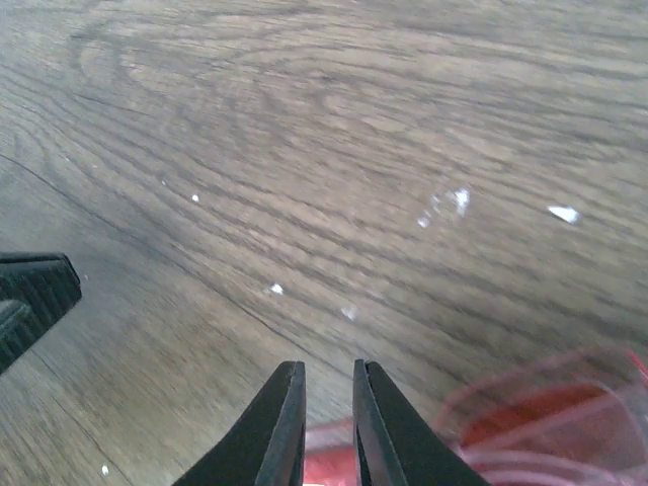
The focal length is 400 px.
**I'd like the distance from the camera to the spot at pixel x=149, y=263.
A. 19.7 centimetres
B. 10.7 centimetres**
A

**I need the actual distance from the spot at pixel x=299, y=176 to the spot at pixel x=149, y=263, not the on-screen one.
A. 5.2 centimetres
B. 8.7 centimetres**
B

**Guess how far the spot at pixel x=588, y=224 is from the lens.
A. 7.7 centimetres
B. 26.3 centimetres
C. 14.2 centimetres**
C

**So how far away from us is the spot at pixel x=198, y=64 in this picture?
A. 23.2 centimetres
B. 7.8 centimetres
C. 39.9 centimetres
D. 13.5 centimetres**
A

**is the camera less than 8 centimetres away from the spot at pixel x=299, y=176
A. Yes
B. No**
B

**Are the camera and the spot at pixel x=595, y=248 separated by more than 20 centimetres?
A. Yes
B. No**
B

